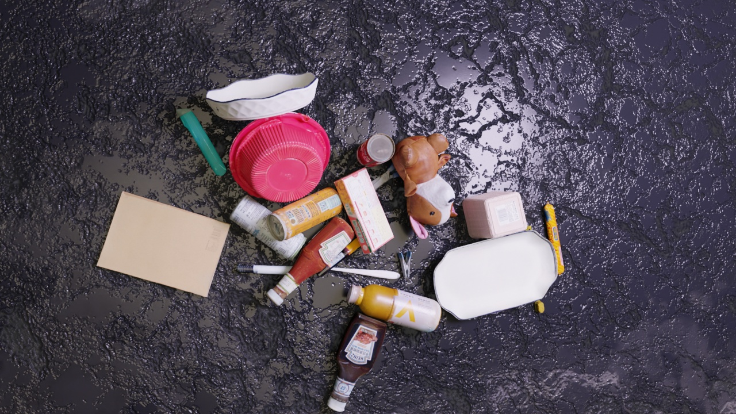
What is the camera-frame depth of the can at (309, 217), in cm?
100.8
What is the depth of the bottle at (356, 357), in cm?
106.1
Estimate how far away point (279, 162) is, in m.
0.943
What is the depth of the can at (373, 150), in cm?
102.3
